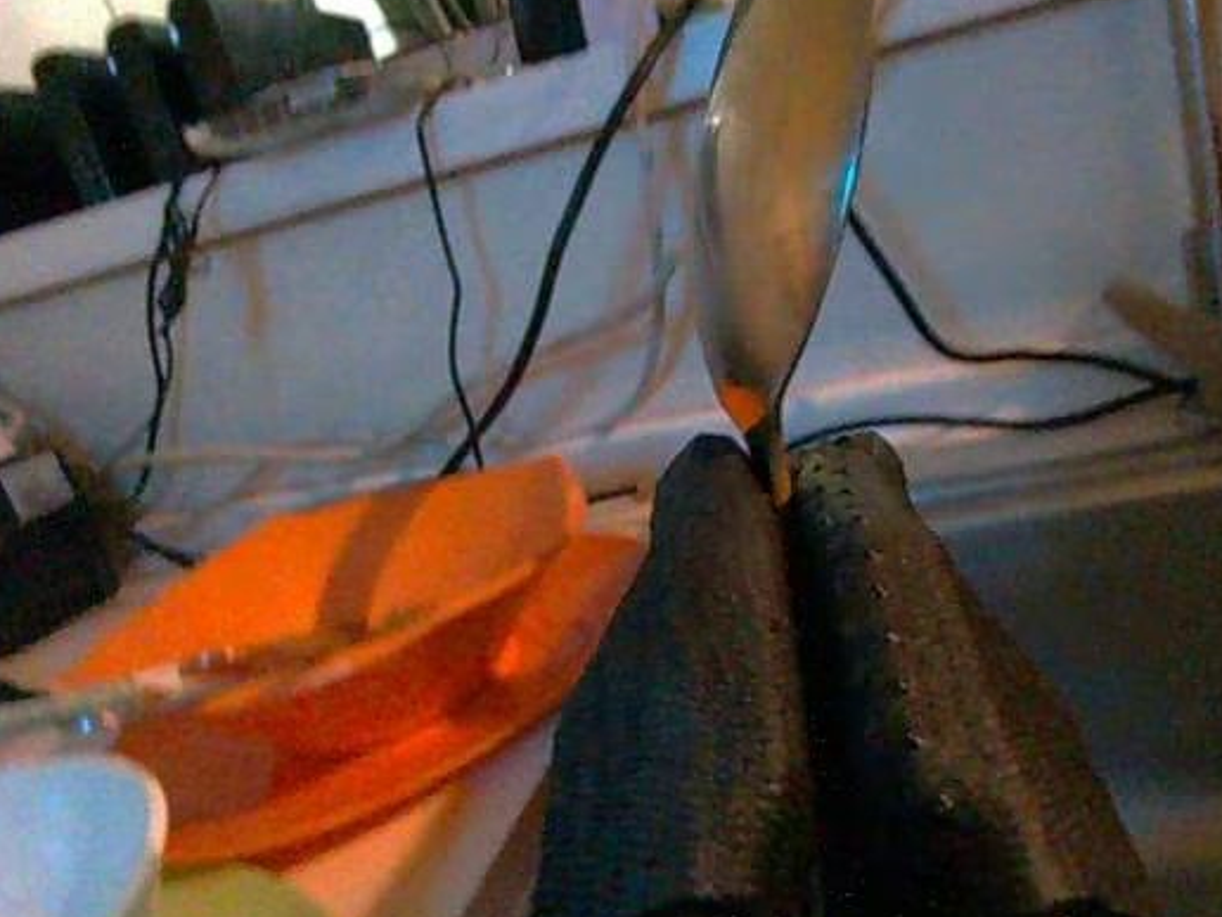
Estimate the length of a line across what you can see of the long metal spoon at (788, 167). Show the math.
Physical span ≈ 1.8 cm
Endpoints: (699, 152), (855, 179)
Span in pixels = √((855 - 699)² + (179 - 152)²) = 158 px
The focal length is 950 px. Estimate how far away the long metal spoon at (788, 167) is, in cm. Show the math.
Depth = focal length · physical span / span in pixels = 950 · 1.8 / 158 = 10.8 cm
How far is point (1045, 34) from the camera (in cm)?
43.0
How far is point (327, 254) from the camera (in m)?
0.54
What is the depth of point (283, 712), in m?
0.29
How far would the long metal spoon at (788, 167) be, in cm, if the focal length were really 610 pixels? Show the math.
Depth = focal length · physical span / span in pixels = 610 · 1.8 / 158 = 6.9 cm
